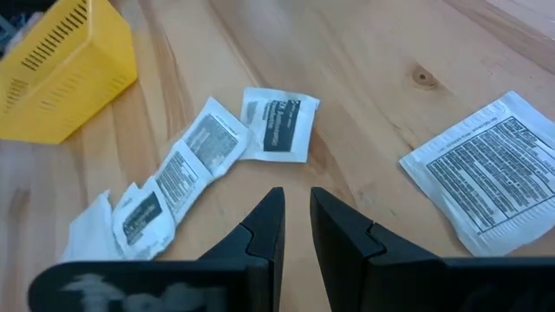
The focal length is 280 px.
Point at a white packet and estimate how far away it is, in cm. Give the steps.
Location: (480, 169)
Opposite edges: (463, 121), (536, 237)
Size in the image = √((536 − 463)² + (237 − 121)²) = 137 px
Physical size ≈ 5.3 cm
Depth = focal length × physical size / size in the image = 280 × 5.3 / 137 = 10.8 cm
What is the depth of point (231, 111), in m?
0.200
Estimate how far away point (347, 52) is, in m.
0.172
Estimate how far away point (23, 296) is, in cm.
24.3
